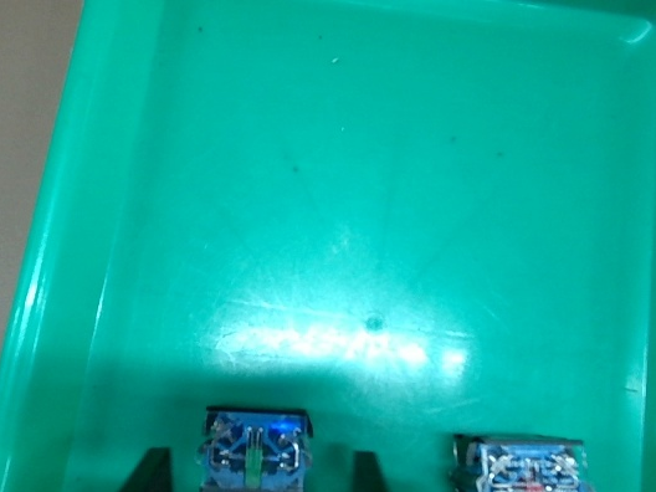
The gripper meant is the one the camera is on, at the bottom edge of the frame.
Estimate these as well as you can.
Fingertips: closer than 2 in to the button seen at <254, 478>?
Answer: yes
